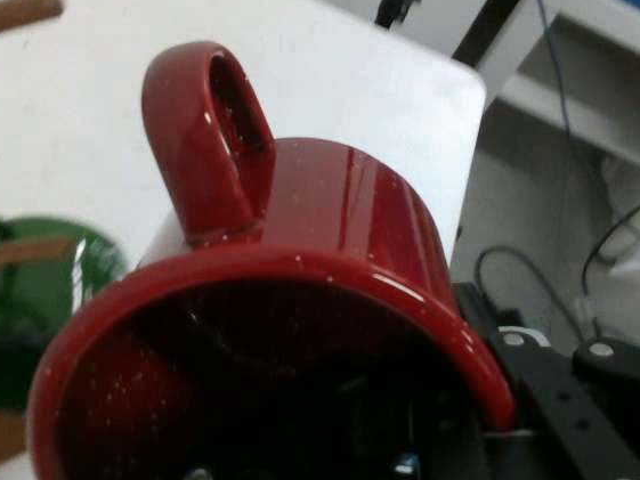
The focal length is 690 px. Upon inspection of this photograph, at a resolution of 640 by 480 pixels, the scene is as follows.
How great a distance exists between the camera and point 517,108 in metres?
1.436

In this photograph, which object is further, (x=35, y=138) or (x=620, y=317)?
(x=620, y=317)

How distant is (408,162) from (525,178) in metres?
0.823

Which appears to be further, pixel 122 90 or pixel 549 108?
pixel 549 108

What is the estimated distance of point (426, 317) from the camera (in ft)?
0.388

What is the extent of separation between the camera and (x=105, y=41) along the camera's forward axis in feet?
1.833

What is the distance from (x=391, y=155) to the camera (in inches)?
23.16

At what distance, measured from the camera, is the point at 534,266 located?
1.232 meters

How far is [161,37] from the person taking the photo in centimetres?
57.9

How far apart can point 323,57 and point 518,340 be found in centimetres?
51.4

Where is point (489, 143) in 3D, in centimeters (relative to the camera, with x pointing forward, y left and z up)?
(136.3, -33.6, 19.2)

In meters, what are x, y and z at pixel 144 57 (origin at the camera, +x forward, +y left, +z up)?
(0.564, 0.142, 0.148)

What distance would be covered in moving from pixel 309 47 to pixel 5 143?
0.271 metres

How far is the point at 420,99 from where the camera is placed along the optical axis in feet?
2.071

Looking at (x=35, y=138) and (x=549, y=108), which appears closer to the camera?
(x=35, y=138)

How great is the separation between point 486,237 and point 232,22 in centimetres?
75.5

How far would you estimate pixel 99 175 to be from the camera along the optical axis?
49.9 cm

